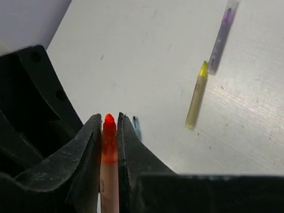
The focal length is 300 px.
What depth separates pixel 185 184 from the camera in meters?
0.036

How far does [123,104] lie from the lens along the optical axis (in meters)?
0.546

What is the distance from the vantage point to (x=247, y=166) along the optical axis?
39.1 cm

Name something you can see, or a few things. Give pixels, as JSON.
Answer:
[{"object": "pink-red pen", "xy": [111, 170]}]

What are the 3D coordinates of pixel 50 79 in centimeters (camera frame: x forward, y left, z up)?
(19.8, 6.2, 1.9)

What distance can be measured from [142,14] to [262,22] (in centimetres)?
23.5

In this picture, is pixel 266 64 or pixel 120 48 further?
pixel 120 48

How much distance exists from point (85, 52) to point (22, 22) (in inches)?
8.15

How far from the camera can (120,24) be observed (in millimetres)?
605

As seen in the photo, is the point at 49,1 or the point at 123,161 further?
the point at 49,1

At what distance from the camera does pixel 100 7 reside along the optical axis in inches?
26.09

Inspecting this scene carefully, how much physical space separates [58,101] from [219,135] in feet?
0.931

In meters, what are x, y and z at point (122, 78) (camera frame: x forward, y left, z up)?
(0.563, 0.038, 0.054)

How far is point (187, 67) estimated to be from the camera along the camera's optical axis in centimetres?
48.1

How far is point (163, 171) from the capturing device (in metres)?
0.084

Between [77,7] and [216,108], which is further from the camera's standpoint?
[77,7]

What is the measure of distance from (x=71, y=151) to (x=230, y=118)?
1.156ft

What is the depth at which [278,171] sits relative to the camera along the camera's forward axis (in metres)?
0.368
